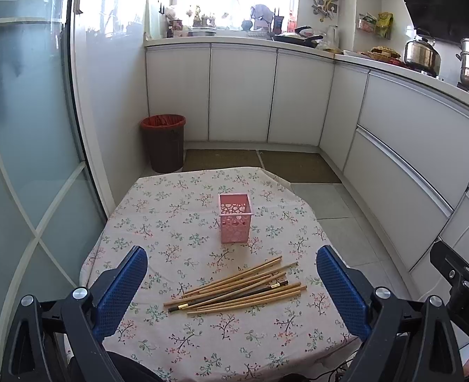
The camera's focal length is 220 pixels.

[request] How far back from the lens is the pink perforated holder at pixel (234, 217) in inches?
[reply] 19.0
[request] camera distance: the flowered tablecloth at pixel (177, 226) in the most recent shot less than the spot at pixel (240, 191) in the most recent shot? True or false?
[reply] True.
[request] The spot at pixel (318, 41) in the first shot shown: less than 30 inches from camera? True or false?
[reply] False.
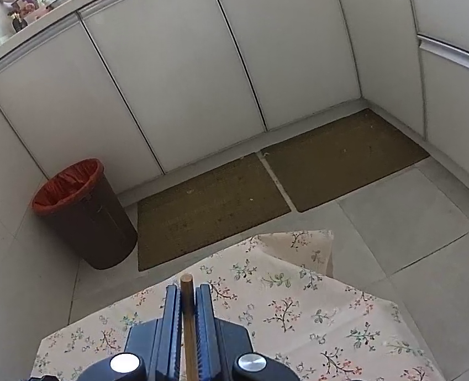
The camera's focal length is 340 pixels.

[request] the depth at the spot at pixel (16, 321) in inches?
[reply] 26.8
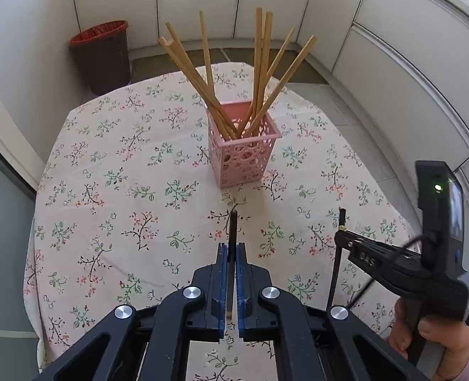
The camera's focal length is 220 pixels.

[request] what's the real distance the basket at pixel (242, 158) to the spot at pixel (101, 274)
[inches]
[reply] 9.5
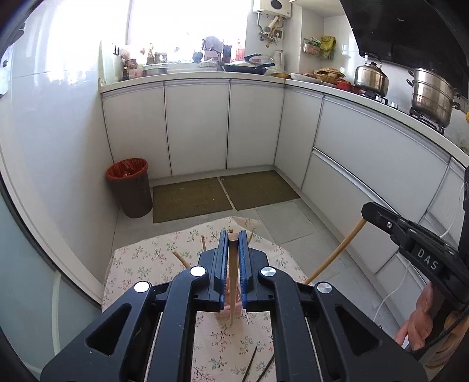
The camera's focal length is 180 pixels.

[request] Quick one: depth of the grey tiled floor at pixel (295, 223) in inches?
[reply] 41.2
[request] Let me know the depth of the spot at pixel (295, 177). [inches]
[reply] 47.7
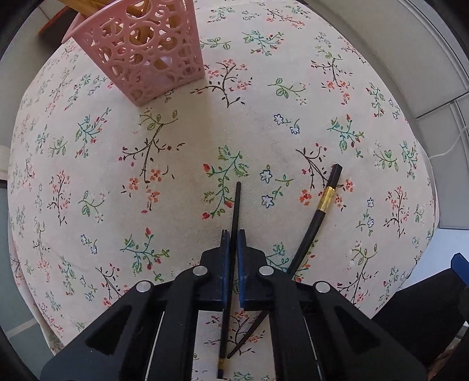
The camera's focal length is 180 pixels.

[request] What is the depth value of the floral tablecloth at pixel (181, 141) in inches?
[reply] 5.1
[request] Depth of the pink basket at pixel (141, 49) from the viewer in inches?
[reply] 2.9
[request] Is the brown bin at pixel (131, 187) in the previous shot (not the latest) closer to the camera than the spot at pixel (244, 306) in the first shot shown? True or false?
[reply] False.
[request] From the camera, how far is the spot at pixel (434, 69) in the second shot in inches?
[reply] 28.6
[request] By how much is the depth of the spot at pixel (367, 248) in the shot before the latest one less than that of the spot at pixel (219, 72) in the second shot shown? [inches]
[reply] 15.4
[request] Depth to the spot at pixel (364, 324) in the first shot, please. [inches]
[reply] 2.4
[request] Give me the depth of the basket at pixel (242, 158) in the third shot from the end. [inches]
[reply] 10.6
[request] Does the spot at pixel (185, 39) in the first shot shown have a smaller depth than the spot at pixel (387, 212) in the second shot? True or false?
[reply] False.
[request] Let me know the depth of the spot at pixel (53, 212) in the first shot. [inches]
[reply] 12.8
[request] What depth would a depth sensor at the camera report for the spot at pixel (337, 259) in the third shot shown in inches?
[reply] 9.4
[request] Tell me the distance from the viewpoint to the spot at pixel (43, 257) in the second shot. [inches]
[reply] 36.2
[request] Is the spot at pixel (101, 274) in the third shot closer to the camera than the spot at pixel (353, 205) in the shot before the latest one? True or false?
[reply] True.
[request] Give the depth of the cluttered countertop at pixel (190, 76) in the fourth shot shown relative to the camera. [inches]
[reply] 34.3
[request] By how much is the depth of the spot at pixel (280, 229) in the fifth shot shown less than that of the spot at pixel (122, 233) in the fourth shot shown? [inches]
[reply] 30.0
